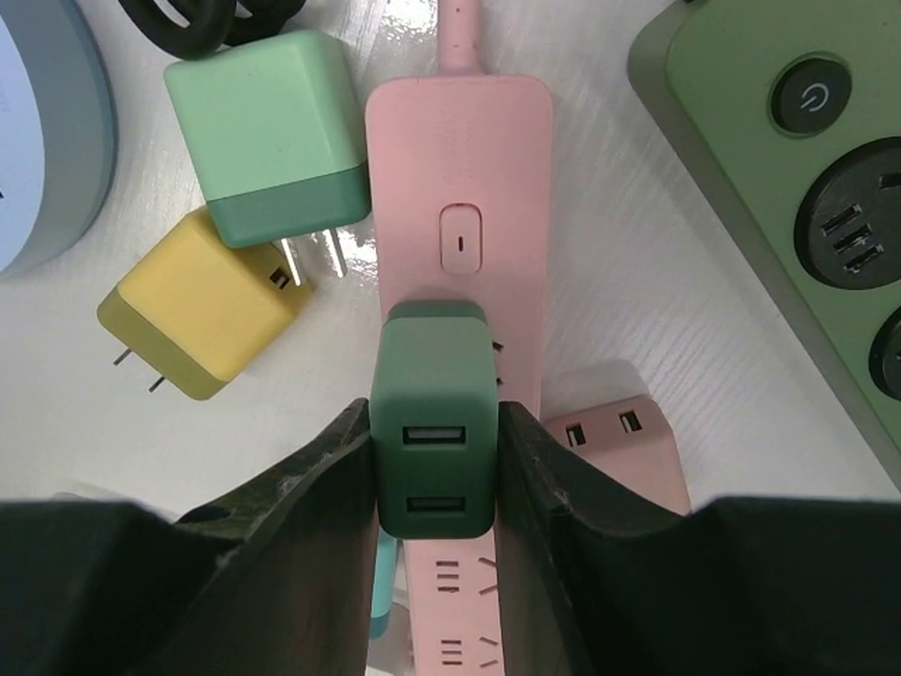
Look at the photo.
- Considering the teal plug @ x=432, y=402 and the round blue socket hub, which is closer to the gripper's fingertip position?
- The teal plug
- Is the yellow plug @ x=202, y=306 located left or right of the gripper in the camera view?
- Left
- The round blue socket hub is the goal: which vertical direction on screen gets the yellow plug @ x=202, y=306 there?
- Up
